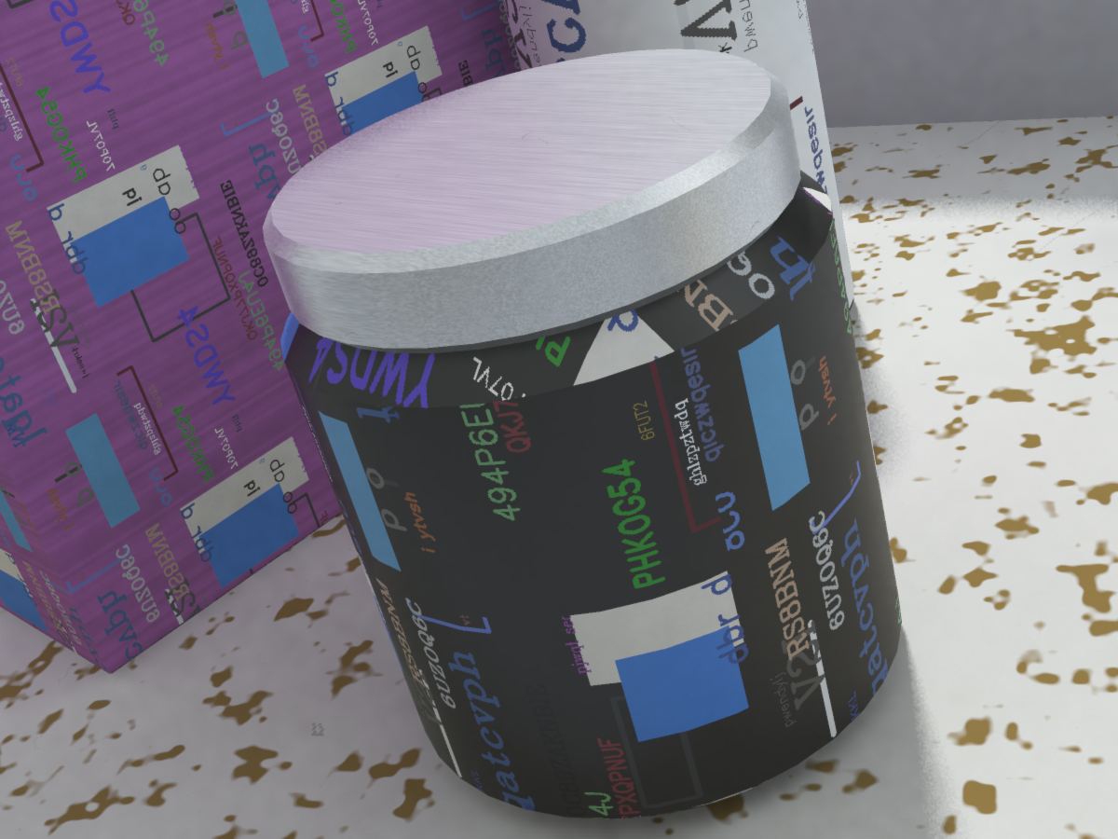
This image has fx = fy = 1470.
Query: How far back from the lens is the jar at pixel column 597, row 427? A rough figure will do.
Result: 190 mm
Query: From where this photo was taken, how far away is the surface at column 562, row 642? A rough figure will do.
Result: 207 mm
Query: Tell me the distance from the viewpoint to the surface at column 301, row 452. A rough figure will do.
Result: 327 mm
Query: Which lies at a shorter distance from the camera: the surface at column 823, row 154 or the surface at column 383, row 205?
Result: The surface at column 383, row 205
